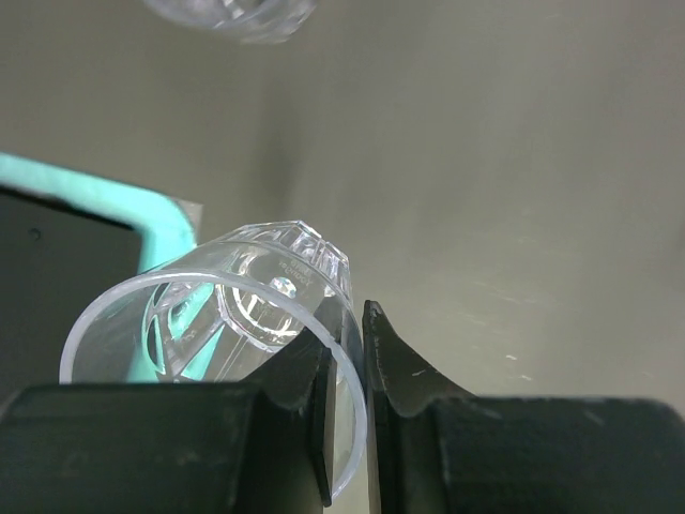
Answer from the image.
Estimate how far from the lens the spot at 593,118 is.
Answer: 258 mm
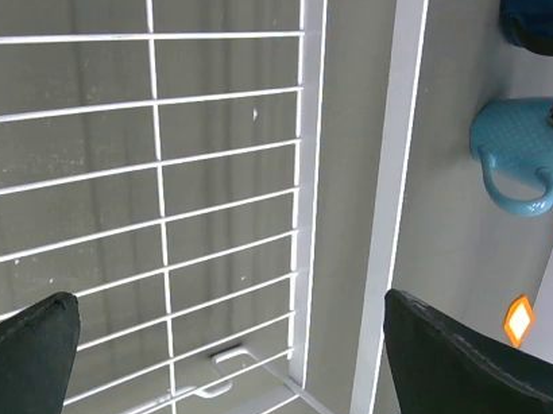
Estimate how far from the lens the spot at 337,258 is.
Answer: 409 mm
